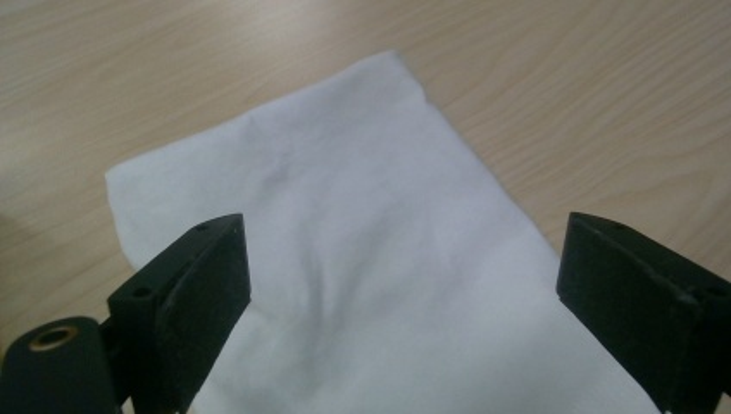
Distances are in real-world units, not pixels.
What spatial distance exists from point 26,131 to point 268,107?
14.1cm

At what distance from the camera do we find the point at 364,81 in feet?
0.756

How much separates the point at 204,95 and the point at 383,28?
0.407 ft

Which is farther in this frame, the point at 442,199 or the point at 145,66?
the point at 145,66

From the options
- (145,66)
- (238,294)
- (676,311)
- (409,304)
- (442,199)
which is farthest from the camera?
(145,66)

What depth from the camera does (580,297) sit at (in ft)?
0.289

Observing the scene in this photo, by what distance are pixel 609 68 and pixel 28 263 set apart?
0.348m

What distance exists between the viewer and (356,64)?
0.768ft

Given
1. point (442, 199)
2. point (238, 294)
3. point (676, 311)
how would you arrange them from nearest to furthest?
1. point (676, 311)
2. point (238, 294)
3. point (442, 199)

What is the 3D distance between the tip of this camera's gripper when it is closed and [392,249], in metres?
0.077

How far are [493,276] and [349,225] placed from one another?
76 millimetres

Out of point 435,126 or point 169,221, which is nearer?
point 169,221

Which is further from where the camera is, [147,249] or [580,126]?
[580,126]

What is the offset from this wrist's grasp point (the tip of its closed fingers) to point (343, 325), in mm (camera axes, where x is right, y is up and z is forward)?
(-20, -48, 61)

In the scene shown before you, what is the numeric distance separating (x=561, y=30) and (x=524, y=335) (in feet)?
0.670

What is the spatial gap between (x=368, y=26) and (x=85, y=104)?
18.3 cm

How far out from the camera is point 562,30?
0.819 ft

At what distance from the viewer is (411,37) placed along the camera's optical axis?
0.247m

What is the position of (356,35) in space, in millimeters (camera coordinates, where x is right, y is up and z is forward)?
(-6, 114, 247)

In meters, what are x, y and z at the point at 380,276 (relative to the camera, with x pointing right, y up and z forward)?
(0.007, -0.034, 0.184)

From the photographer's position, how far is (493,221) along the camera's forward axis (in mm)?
195

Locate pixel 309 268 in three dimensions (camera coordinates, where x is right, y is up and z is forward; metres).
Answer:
(-0.028, -0.030, 0.185)

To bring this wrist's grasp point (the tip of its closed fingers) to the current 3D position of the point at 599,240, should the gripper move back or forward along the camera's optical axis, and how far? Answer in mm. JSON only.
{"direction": "back", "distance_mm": 33}

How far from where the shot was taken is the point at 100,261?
0.187 m

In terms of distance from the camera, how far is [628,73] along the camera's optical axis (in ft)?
0.770

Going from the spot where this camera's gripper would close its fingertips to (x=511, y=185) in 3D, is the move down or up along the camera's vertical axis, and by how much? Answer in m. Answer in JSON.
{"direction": "up", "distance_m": 0.019}

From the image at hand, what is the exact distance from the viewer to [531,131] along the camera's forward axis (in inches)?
8.57
